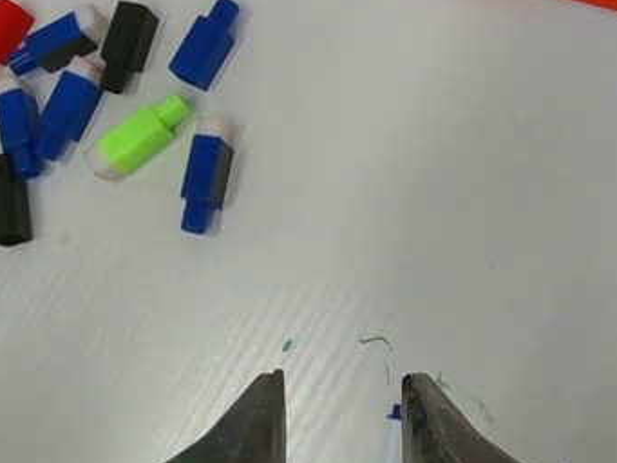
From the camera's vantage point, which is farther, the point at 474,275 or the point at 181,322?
the point at 181,322

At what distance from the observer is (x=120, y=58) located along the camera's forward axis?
0.981 ft

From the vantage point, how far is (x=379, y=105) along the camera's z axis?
279 mm

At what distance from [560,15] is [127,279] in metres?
0.178

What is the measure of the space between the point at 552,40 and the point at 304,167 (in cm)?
9.5

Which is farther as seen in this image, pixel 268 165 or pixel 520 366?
pixel 268 165

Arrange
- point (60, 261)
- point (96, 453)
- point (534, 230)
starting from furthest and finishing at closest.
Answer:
point (60, 261) → point (96, 453) → point (534, 230)

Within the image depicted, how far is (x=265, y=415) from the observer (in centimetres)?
11.6

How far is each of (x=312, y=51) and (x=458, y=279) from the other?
10.0 centimetres

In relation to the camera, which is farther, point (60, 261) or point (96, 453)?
point (60, 261)

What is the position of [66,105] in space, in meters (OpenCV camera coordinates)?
(-0.089, -0.046, 0.300)

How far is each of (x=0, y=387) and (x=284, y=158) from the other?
5.32 inches

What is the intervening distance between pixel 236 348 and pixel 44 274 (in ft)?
0.269

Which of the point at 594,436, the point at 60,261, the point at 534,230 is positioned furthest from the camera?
the point at 60,261

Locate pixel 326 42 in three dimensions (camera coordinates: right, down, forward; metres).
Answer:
(0.007, -0.068, 0.291)

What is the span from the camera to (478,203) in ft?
0.857

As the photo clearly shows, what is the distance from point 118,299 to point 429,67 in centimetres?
13.9

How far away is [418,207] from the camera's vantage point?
0.266 m

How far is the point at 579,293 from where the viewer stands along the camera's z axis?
0.245m

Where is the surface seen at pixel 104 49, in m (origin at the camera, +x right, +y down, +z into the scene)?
(-0.075, -0.067, 0.302)

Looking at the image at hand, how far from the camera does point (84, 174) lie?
0.304 meters

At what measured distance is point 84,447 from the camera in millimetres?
277

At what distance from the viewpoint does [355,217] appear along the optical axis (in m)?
0.271
